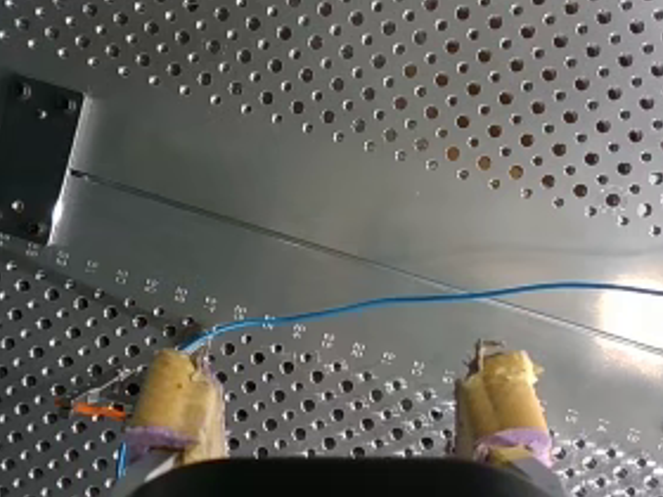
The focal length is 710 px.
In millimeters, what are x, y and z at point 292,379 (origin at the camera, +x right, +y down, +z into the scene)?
(-25, 85, 456)

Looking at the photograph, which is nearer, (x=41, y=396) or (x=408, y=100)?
(x=408, y=100)

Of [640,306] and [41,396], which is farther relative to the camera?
[41,396]

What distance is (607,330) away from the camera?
44.0cm

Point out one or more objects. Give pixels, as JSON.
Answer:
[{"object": "blue cable", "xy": [538, 287]}]

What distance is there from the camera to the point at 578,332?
1.447 ft

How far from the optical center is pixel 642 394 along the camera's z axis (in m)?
0.441

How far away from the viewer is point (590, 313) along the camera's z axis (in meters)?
0.440

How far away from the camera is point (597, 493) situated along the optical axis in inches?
17.60

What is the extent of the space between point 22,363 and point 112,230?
10.9 cm

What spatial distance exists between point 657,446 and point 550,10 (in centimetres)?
27.4

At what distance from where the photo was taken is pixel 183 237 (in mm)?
455

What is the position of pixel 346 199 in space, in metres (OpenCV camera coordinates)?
(0.010, -0.030, 0.446)

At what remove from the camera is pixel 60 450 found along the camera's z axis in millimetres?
469

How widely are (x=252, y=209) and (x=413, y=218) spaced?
0.101m

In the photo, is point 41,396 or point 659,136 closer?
point 659,136

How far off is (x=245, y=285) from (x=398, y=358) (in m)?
0.109

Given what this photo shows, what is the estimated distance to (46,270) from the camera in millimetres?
462
